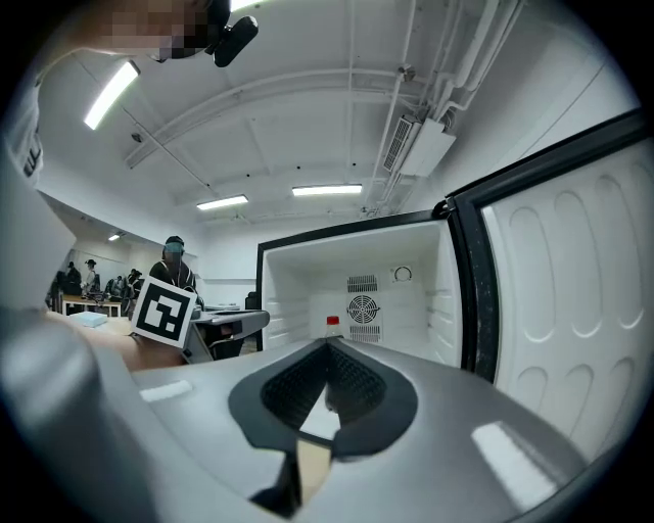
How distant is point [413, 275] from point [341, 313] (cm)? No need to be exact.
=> 24 centimeters
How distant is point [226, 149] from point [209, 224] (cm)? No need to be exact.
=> 254 centimeters
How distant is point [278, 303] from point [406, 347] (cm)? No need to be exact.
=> 37 centimeters
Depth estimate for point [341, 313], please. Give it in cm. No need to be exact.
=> 46 centimeters
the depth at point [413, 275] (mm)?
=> 397 millimeters
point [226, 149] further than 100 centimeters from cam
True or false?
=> True
